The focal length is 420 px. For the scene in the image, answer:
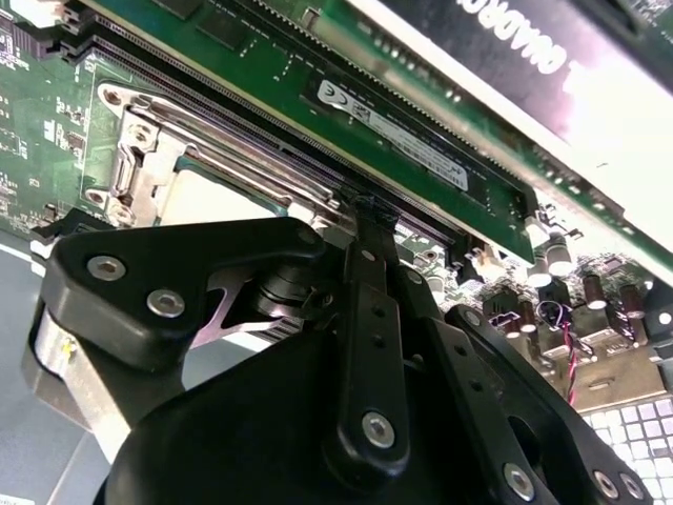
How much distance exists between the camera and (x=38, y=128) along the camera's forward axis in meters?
0.150

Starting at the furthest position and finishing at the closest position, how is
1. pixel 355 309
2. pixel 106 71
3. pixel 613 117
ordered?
pixel 106 71 → pixel 355 309 → pixel 613 117

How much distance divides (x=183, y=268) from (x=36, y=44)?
74mm

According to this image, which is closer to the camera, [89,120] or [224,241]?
[224,241]

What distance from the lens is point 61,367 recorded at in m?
0.076

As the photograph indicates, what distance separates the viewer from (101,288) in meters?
0.069

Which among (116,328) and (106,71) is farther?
(106,71)

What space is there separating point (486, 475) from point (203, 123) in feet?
0.398

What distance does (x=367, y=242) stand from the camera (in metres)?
0.127

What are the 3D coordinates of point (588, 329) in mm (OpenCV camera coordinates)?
(102, 32, 166)

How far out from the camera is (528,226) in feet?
0.397

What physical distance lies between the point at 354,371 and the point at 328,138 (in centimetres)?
5.2

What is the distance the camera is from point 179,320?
71mm

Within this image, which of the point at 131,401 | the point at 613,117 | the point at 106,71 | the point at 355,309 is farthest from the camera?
the point at 106,71

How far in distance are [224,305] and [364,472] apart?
0.058 meters

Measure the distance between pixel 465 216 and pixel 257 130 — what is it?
68 millimetres

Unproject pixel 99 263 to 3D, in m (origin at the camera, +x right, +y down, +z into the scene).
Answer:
(-0.042, 0.002, 0.073)

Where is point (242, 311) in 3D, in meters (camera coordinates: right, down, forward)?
(-0.024, 0.016, 0.107)

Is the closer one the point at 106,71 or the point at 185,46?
the point at 185,46

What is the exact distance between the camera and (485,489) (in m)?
0.060

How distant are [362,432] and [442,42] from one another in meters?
0.051

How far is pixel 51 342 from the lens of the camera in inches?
2.96

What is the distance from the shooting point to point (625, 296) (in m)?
0.159
